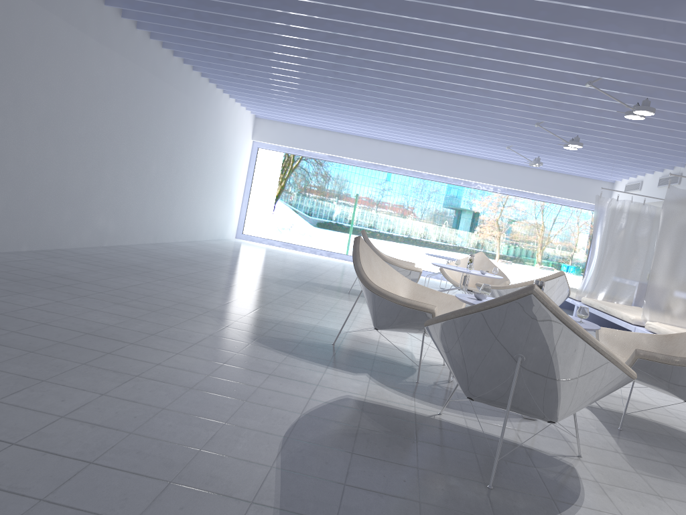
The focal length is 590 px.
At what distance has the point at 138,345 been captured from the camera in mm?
3109

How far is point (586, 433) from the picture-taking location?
310cm

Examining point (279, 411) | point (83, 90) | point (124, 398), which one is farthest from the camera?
point (83, 90)

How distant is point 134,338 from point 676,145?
6.94 meters

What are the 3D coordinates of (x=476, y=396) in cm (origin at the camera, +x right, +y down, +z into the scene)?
(56, 58, 248)

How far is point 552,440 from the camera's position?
2873mm

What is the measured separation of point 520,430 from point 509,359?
0.81 m

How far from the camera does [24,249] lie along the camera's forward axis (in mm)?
5398

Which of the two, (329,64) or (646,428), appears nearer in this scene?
(646,428)

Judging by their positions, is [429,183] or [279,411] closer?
[279,411]

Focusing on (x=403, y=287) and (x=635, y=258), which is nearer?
(x=403, y=287)

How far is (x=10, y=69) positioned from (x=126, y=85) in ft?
6.24

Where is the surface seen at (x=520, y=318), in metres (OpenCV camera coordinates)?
(0.65, 0.22, 2.19)

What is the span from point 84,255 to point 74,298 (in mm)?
2127

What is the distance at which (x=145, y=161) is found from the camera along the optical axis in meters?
7.44

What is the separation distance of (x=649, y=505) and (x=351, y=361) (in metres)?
1.81

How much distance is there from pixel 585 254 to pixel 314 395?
37.9ft

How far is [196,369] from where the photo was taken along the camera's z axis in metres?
2.89

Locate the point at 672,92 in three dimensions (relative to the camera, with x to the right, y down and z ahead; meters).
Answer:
(2.98, -1.49, 5.36)

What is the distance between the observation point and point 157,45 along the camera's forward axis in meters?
7.14

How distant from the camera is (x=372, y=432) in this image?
8.21 feet

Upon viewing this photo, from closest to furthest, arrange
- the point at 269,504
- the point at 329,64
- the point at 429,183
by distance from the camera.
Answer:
the point at 269,504, the point at 329,64, the point at 429,183

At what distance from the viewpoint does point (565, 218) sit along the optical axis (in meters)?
13.0
